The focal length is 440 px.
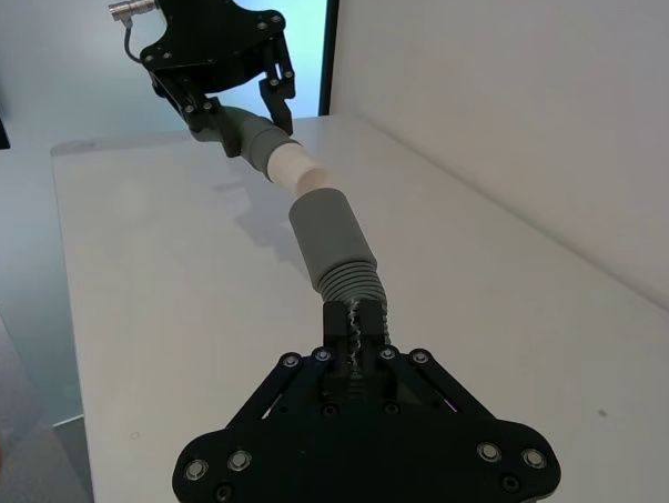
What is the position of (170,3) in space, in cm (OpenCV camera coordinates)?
(-10.2, -15.4, 26.9)

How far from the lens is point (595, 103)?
0.40 m

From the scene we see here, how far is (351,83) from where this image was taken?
28.83 inches

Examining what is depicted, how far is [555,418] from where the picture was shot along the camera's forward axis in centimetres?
26.3

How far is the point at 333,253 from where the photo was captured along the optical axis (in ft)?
0.57

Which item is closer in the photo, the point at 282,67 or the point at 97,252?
the point at 282,67

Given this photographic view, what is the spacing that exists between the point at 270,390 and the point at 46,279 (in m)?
0.96

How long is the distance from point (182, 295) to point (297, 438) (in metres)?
0.28

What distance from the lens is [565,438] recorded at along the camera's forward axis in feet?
0.82

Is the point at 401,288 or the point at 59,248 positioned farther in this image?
the point at 59,248

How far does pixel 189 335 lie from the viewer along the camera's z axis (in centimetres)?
32.2

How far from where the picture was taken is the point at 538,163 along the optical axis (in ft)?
1.53

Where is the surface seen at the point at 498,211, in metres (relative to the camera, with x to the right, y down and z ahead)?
(0.190, -0.046, 0.503)

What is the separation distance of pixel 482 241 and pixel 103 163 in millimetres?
469

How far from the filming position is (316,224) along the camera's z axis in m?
0.18

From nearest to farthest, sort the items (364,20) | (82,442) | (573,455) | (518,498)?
(518,498)
(573,455)
(364,20)
(82,442)

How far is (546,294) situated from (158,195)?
16.40 inches

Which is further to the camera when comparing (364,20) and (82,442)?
(82,442)

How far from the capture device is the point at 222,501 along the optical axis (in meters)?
0.09

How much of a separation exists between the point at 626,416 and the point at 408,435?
0.23m

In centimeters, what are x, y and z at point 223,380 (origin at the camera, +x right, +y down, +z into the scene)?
(-7.4, 8.6, 28.9)

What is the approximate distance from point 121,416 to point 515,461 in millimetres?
238

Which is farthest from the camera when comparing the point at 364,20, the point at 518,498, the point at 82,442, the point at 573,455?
the point at 82,442
